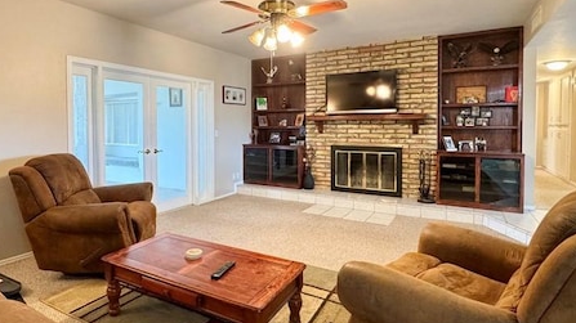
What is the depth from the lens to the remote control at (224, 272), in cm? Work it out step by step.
Edge pixels: (211, 280), (235, 261)
Real size across the view ~ 16.7 cm
Size in the image = sqrt((235 - 211)**2 + (280 - 261)**2) = 31 px
Focal length ~ 350 px
Distance = focal length * real size / size in the image = 350 * 16.7 / 31 = 188.5 cm
